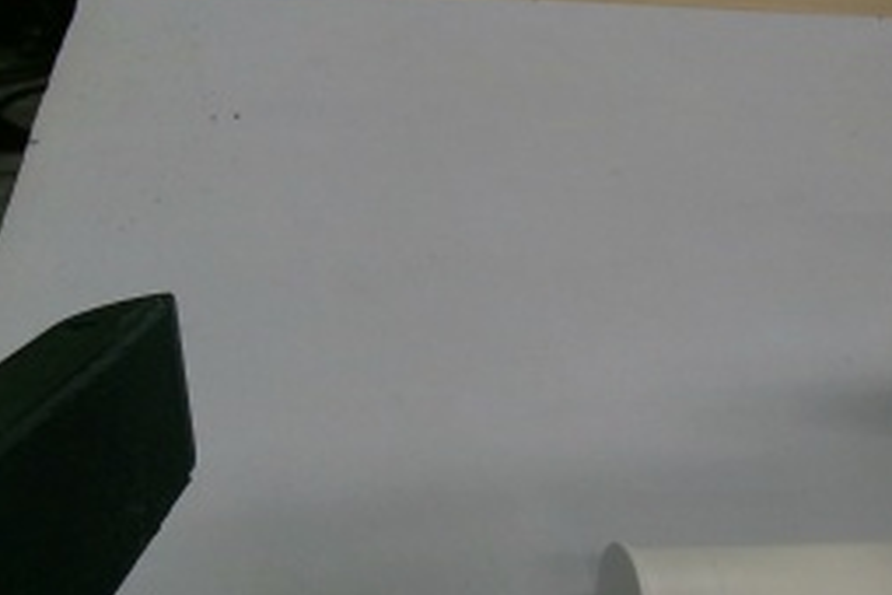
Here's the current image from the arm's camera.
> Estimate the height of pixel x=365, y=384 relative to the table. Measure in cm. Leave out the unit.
0.0
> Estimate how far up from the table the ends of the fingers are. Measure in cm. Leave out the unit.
8.8
